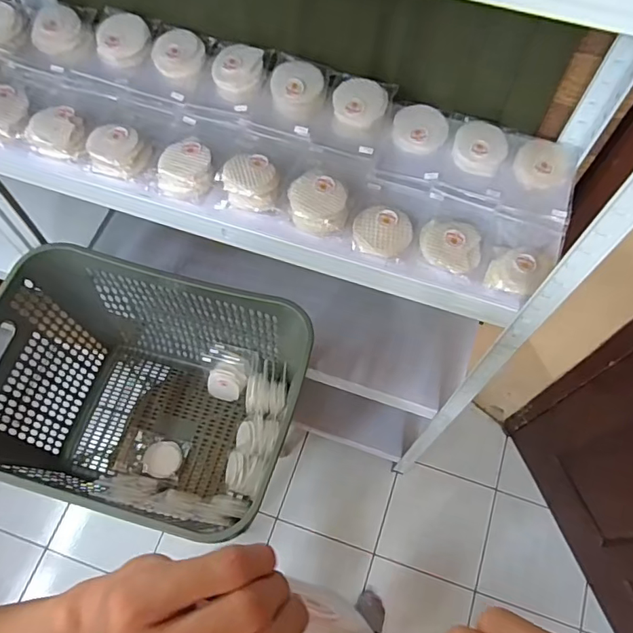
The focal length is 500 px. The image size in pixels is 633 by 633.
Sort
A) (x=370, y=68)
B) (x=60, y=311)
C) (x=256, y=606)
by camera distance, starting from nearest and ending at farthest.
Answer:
(x=256, y=606)
(x=370, y=68)
(x=60, y=311)

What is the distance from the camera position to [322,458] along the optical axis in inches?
60.30

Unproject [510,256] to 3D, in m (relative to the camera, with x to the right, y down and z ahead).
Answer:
(0.253, -0.073, 0.670)

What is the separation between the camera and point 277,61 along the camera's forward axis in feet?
2.674

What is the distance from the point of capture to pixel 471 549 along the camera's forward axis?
1.435 m

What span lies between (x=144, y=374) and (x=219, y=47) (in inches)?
28.01

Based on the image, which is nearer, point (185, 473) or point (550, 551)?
point (185, 473)

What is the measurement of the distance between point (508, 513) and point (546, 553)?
0.150 m

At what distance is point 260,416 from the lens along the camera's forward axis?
3.405ft

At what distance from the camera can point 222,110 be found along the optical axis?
2.598 ft

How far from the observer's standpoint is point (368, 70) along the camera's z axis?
806 millimetres

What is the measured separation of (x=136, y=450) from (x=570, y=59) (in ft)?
3.434

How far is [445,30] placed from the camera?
0.739 meters

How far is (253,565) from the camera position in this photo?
19.4 cm

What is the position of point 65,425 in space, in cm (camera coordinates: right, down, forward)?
(-56.8, 25.2, 110.7)

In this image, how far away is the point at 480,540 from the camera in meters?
1.445

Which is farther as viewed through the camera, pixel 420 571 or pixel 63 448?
pixel 420 571

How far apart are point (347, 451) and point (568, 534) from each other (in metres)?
0.685

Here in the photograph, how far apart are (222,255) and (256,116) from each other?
0.429 metres

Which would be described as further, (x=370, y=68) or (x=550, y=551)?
(x=550, y=551)

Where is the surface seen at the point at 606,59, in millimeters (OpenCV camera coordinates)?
(366, -318, 678)

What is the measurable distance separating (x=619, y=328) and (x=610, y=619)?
2.917 ft

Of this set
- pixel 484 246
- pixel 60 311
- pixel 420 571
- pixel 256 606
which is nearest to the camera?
pixel 256 606
